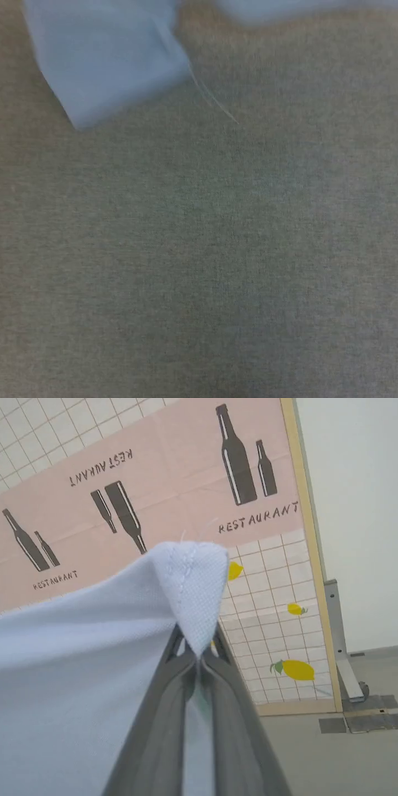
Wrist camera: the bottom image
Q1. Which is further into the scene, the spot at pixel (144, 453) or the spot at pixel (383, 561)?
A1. the spot at pixel (383, 561)

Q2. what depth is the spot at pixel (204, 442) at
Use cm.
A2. about 53.7 cm

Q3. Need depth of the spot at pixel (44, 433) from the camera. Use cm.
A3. about 57.7 cm

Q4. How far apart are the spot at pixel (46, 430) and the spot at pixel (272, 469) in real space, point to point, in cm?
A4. about 49.6 cm

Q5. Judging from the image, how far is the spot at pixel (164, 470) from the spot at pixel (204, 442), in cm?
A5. about 10.0 cm

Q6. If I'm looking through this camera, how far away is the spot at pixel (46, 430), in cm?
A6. about 57.3 cm

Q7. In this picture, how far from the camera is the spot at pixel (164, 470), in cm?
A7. about 57.7 cm

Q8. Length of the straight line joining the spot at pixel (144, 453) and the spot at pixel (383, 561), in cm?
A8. about 69.6 cm

